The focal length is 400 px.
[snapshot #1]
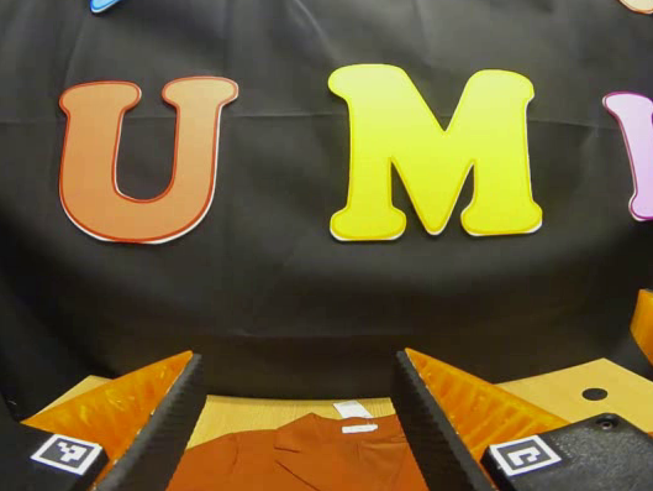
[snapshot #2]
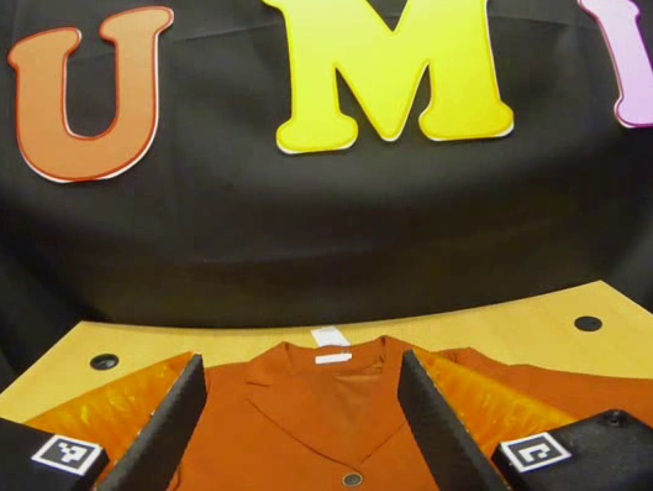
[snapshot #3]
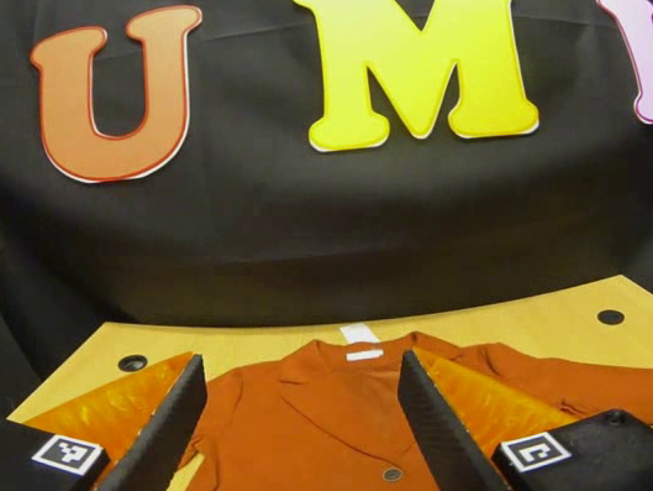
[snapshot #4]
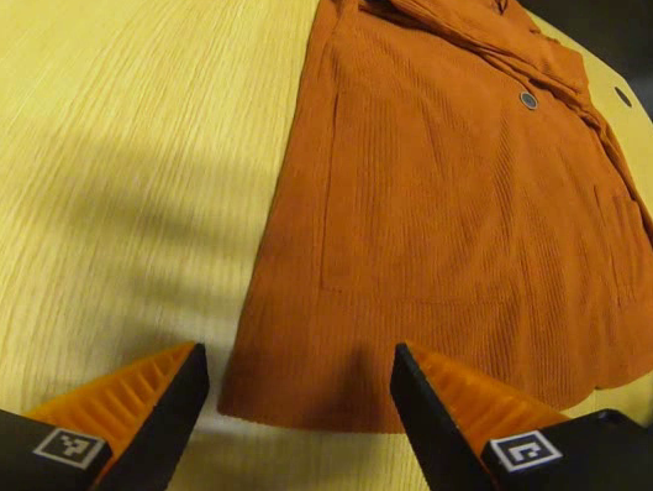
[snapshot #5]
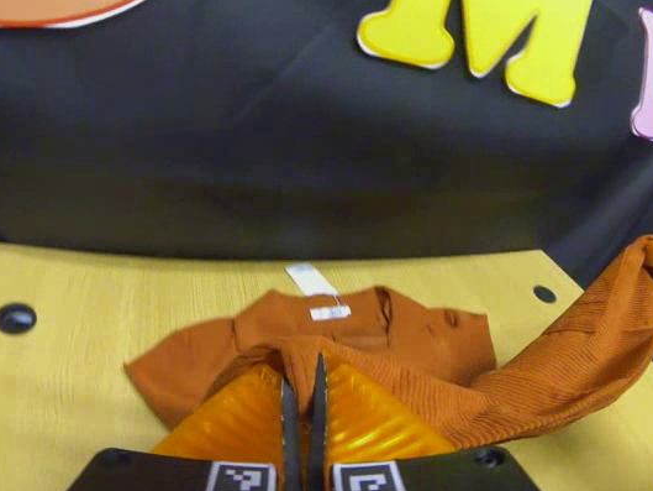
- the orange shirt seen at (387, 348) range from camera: 49.4cm
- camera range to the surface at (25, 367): 31.9cm
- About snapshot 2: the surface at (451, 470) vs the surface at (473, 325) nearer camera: The surface at (451, 470)
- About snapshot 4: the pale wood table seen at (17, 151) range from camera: 14.8cm
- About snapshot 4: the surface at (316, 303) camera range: 18.4cm
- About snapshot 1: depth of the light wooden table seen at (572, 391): 62.5cm
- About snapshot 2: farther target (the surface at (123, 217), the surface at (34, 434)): The surface at (123, 217)
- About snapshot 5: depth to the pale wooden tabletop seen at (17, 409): 27.3cm
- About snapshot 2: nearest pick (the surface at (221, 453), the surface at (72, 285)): The surface at (221, 453)
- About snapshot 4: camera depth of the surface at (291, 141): 21.5cm
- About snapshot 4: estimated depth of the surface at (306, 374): 16.9cm
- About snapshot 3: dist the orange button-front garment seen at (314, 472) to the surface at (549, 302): 55.5cm
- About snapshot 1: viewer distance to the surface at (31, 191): 57.7cm
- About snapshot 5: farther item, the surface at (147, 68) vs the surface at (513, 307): The surface at (513, 307)
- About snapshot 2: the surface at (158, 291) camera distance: 66.3cm
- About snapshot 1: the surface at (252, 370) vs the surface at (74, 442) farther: The surface at (252, 370)
